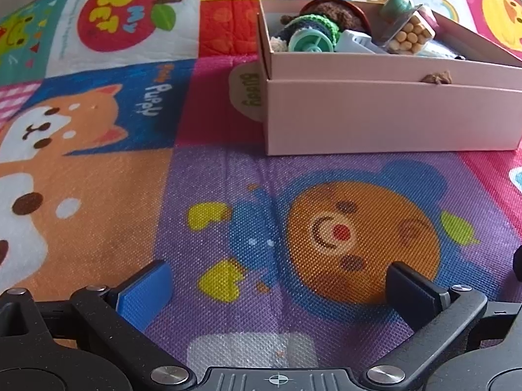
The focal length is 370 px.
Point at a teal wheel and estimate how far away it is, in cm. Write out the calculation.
Location: (311, 43)
Edge pixels: (289, 40), (330, 40)
Span in pixels = 330 − 289 = 41 px
Physical span ≈ 2.8 cm
Distance from the camera = focal length × physical span ÷ span in pixels = 370 × 2.8 ÷ 41 = 25.3 cm
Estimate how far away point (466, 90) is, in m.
0.211
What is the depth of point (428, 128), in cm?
22.7
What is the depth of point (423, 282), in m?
0.108
